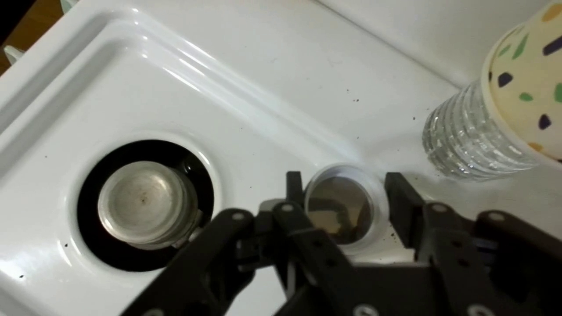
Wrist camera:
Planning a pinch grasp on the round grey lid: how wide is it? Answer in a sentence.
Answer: The round grey lid has a width of 6.0 centimetres.
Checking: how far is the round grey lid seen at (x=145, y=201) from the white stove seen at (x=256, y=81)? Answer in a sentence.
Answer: The round grey lid seen at (x=145, y=201) and the white stove seen at (x=256, y=81) are 13.1 centimetres apart.
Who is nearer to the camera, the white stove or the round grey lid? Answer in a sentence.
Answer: Between the white stove and the round grey lid, the one more in the foreground is the round grey lid.
